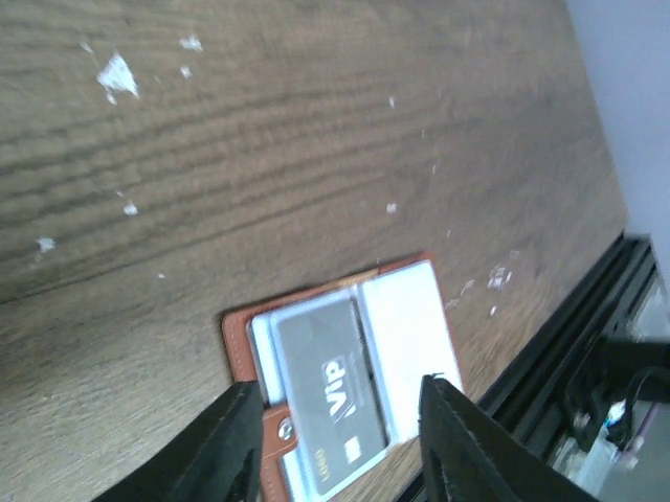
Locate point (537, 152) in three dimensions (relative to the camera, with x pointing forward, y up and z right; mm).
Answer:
(427, 107, 208)

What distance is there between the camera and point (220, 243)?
19.4cm

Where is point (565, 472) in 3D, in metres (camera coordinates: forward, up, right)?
(0.352, -0.189, 0.197)

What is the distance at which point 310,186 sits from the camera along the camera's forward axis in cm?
23.2

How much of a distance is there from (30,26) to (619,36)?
68.6 cm

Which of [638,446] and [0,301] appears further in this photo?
[638,446]

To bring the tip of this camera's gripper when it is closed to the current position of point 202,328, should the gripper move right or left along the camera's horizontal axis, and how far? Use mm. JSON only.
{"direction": "left", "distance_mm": 62}

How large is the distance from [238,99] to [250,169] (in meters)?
0.04

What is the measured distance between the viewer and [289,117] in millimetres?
230

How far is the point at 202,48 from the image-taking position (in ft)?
0.67

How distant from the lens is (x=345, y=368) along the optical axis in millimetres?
215

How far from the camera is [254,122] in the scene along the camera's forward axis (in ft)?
0.71

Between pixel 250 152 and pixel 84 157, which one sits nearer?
pixel 84 157

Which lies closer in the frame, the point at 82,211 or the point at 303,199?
the point at 82,211

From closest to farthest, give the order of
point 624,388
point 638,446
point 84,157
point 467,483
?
1. point 467,483
2. point 84,157
3. point 624,388
4. point 638,446

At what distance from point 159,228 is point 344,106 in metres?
0.14

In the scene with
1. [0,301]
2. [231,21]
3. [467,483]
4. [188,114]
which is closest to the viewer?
[467,483]

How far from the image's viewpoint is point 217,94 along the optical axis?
0.20 meters

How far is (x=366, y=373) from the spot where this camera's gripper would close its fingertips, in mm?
133

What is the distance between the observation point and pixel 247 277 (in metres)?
0.20

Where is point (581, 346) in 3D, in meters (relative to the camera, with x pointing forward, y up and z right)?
(0.415, -0.094, 0.248)

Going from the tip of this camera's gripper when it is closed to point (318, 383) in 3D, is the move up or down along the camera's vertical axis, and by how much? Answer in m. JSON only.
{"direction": "down", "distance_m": 0.029}

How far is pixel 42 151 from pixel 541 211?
1.343ft

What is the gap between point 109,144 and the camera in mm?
169

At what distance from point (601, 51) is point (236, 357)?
26.51 inches

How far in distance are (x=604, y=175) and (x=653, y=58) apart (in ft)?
0.56

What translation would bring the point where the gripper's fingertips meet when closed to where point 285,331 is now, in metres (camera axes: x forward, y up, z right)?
(0.101, -0.002, -0.026)
